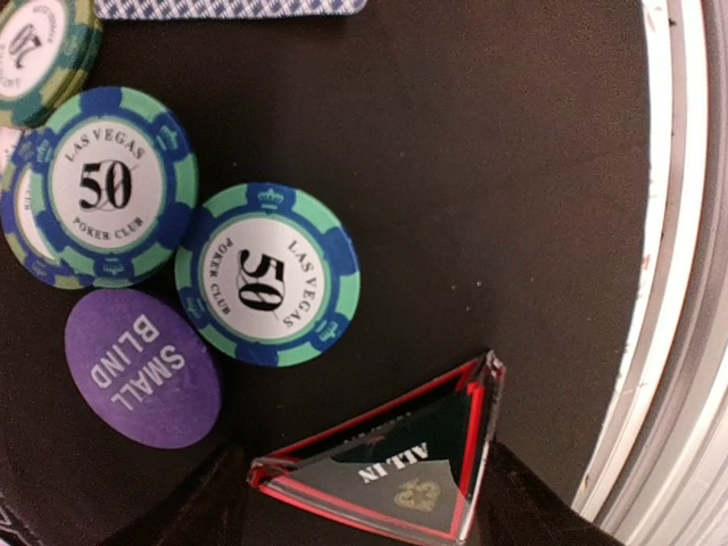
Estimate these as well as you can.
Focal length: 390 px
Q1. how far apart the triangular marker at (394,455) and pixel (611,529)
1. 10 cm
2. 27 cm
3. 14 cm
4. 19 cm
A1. 3

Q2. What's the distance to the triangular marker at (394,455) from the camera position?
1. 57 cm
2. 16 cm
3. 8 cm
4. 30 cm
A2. 3

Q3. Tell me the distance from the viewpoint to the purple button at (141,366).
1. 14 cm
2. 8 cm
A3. 2

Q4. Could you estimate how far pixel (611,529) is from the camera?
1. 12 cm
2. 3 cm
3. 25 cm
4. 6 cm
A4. 1

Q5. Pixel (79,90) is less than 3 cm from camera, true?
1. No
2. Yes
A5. 1

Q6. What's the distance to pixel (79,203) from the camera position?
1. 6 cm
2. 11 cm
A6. 1

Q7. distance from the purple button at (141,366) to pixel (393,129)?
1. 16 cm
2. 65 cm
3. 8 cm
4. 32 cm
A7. 3

